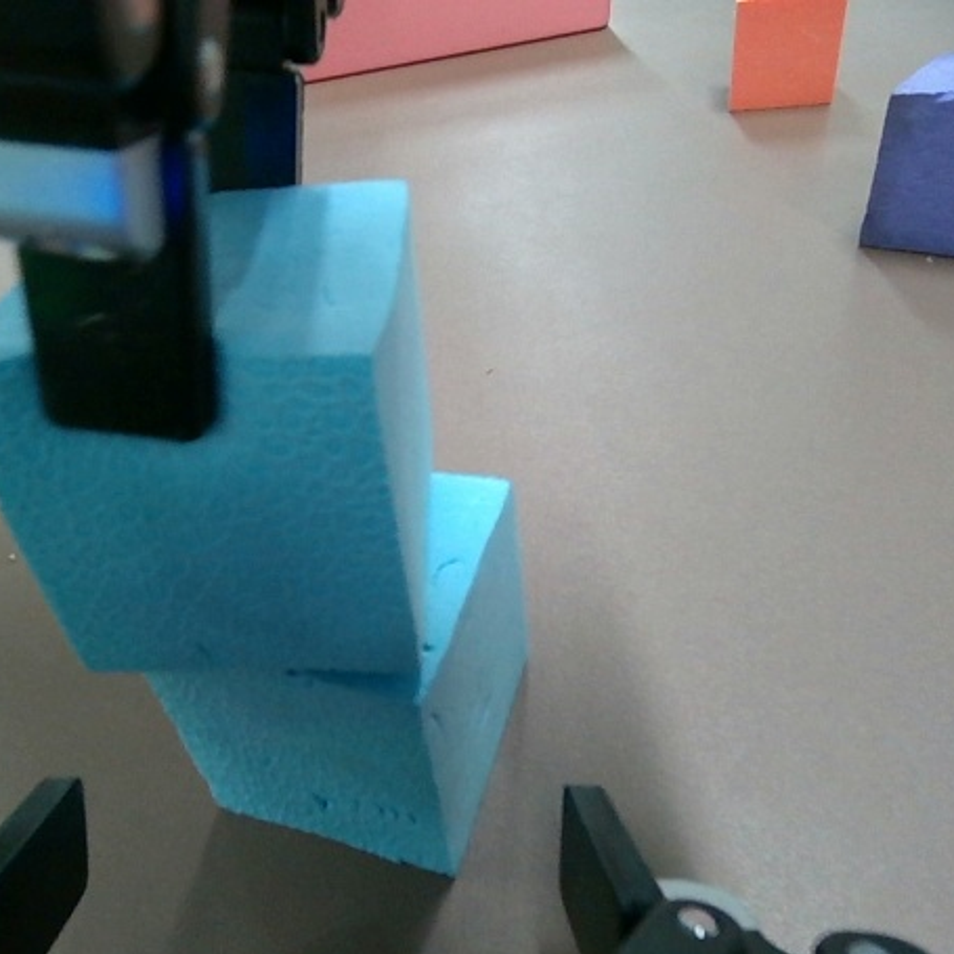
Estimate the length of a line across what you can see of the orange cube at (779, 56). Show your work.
Actual span: about 6.1 cm
Edge pixels: (732, 56), (839, 56)
Span in the image = 839 - 732 = 107 px
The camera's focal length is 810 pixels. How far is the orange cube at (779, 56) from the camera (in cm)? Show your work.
Distance = focal length * actual span / span in the image = 810 * 6.1 / 107 = 46.2 cm
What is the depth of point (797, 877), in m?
0.16
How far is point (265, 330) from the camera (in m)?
0.10
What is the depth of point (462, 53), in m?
0.78
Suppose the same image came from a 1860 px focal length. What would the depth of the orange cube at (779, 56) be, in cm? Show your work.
Distance = focal length * actual span / span in the image = 1860 * 6.1 / 107 = 106.0 cm
